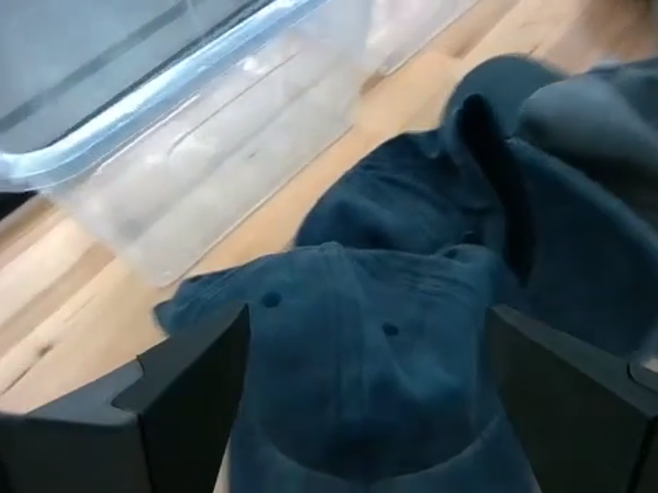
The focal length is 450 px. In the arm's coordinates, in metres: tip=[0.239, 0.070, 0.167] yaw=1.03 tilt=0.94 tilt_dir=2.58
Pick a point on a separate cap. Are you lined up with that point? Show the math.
Separate cap: pixel (373, 416)
Going straight down, the gripper lands at: (355, 420)
Error right in the image: about 0.008 m
Error up in the image: about 0.002 m
Image right, in the arm's axes = (cos(yaw), sin(yaw)) = (cos(1.03), sin(1.03)) = (0.515, 0.857)
Image up, in the arm's axes = (-sin(yaw), cos(yaw)) = (-0.857, 0.515)
Move = error right * image right + error up * image up = 0.008 * (0.515, 0.857) + 0.002 * (-0.857, 0.515) = (0.002, 0.008) m
Target = tip + move = (0.239, 0.070) + (0.002, 0.008) = (0.241, 0.078) m
Distance to move = sqrt(0.002^2 + 0.008^2) = 0.008 m
Lined up (within 0.02 m)? 0.008 < 0.02, so yes
